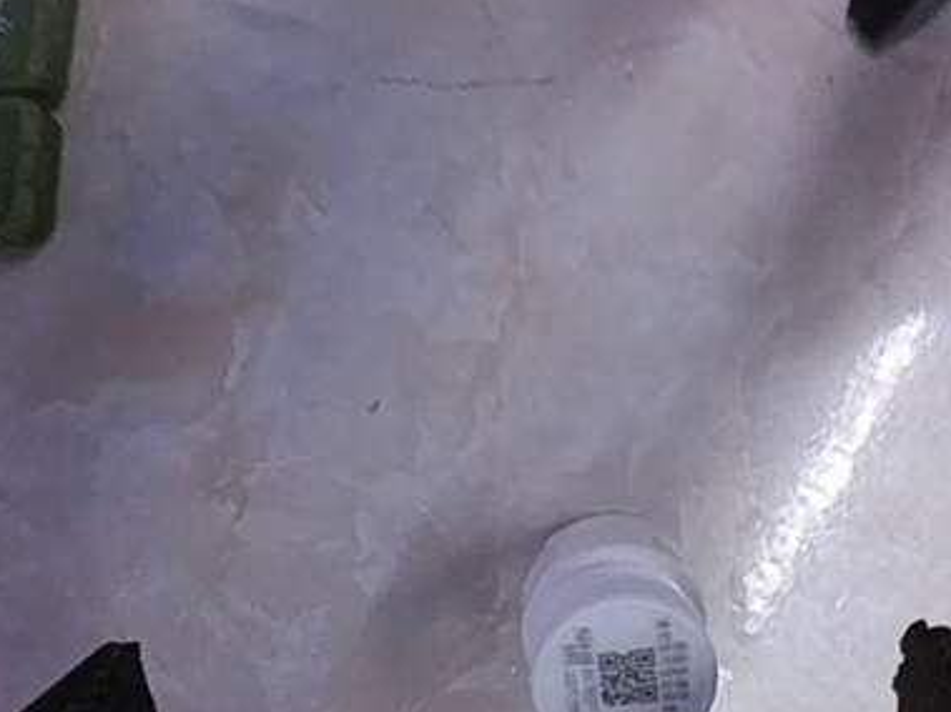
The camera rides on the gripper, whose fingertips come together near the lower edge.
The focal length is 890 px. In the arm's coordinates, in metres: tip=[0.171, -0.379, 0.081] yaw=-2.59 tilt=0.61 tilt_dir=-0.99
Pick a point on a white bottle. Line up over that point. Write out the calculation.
White bottle: at (621, 655)
Going straight down, the gripper lands at: (526, 657)
Gap right in the image ≈ 0.013 m
Gap up in the image ≈ 0.000 m
Image right, in the arm's axes = (cos(yaw), sin(yaw)) = (cos(-2.59), sin(-2.59)) = (-0.852, -0.524)
Image up, in the arm's axes = (-sin(yaw), cos(yaw)) = (0.524, -0.852)
Move = gap right · image right + gap up · image up = 0.013 · (-0.852, -0.524) + 0.000 · (0.524, -0.852) = (-0.011, -0.007) m
Goal = tip + move = (0.171, -0.379) + (-0.011, -0.007) = (0.160, -0.386) m
Length of the move = √((-0.011)² + (-0.007)²) = 0.013 m
Already lined up (within 0.02 m)? 0.013 < 0.02, so yes
